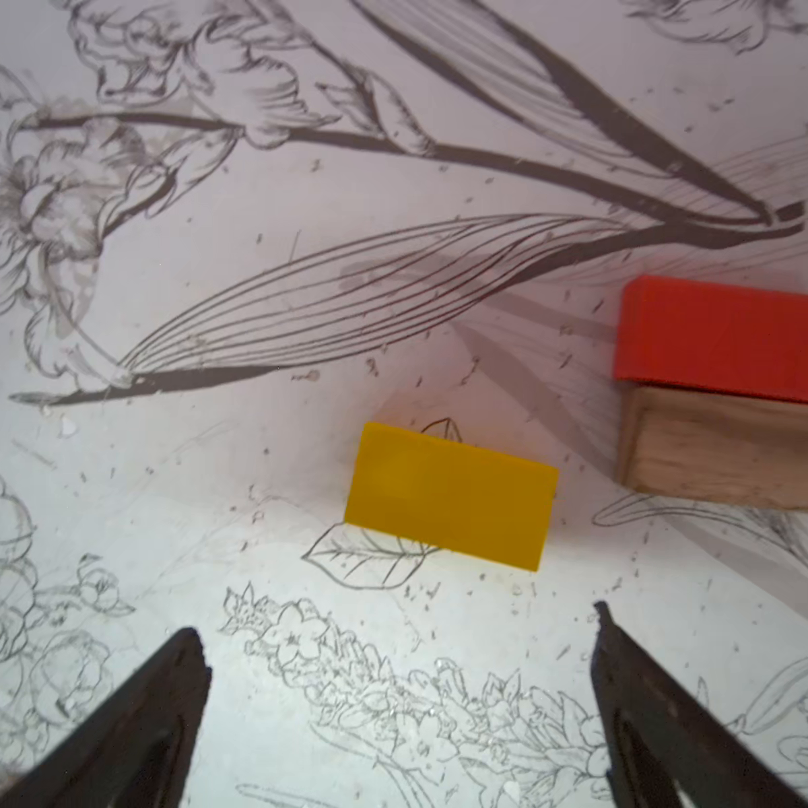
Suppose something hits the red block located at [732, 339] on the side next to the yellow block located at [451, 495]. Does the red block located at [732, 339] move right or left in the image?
right

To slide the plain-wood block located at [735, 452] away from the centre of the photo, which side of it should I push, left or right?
left

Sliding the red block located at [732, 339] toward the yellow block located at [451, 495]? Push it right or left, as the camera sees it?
left

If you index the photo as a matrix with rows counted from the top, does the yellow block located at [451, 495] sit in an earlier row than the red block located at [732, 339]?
no

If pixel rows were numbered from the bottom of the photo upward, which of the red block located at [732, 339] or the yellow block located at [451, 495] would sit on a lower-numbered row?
the yellow block

